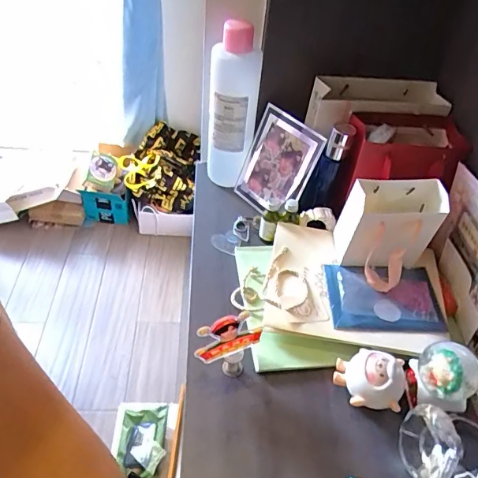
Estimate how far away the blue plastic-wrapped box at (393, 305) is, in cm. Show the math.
Endpoints: (327, 298), (437, 300)
True span ≈ 14.8 cm
Span in the image = sqrt((437 - 327)^2 + (300 - 298)^2) = 110 px
Focal length ≈ 440 px
Depth = focal length * true span / span in the image = 440 * 14.8 / 110 = 59.2 cm
